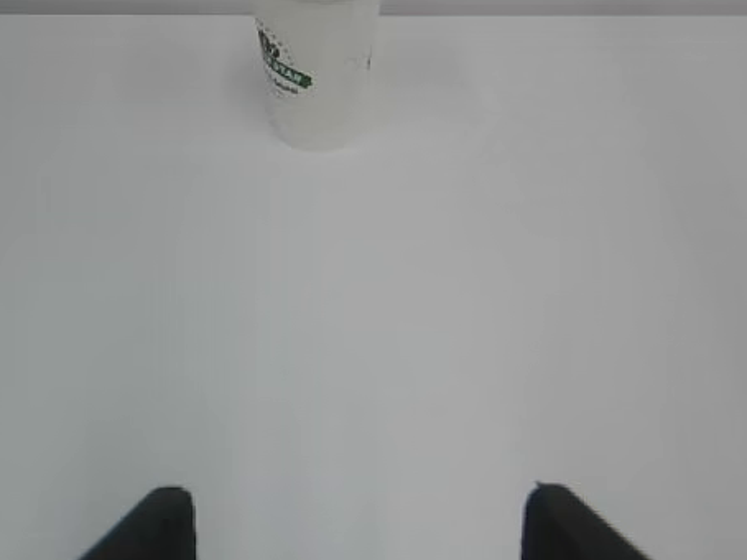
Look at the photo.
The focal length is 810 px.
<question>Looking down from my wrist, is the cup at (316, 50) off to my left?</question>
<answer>Yep</answer>
